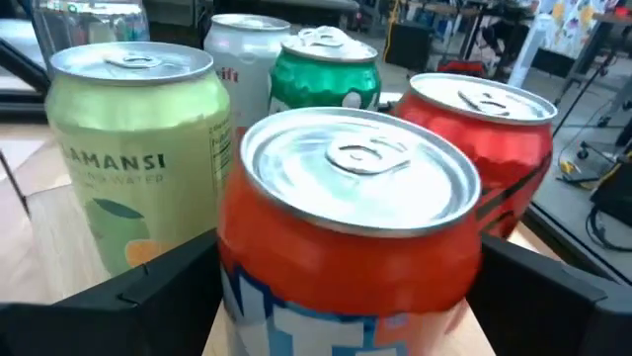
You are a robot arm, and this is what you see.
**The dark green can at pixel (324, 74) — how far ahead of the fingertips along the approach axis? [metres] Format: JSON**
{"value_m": 0.074}

